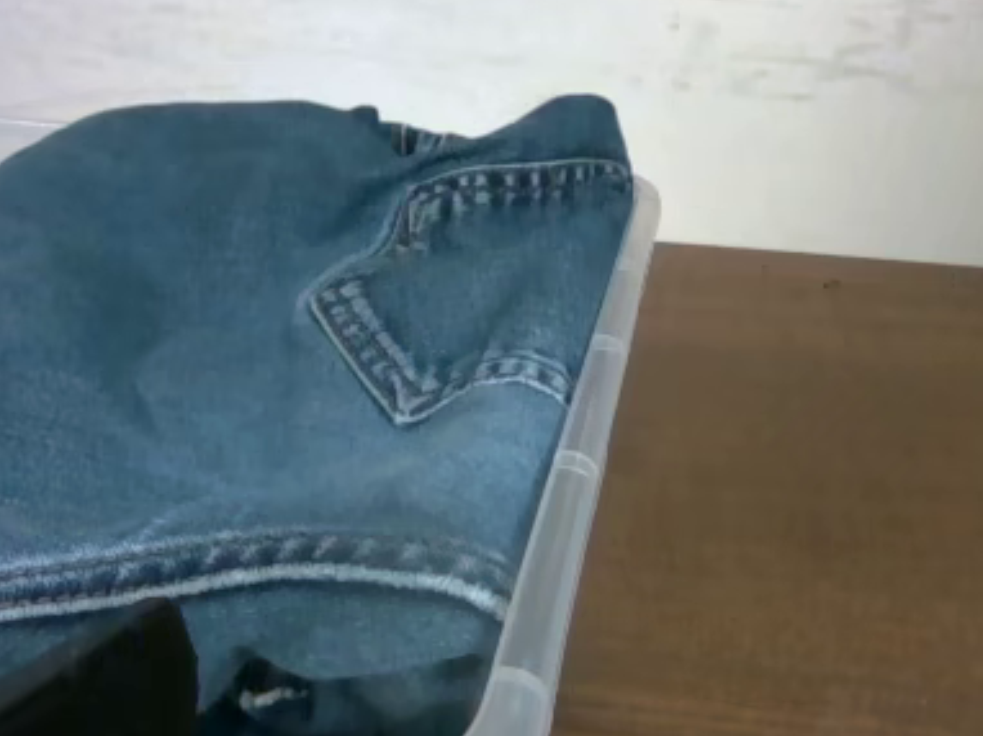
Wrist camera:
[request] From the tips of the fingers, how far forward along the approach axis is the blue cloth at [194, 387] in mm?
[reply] about 120 millimetres
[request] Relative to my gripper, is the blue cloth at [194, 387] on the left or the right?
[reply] left
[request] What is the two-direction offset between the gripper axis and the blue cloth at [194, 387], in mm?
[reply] left: 104 millimetres, down: 31 millimetres
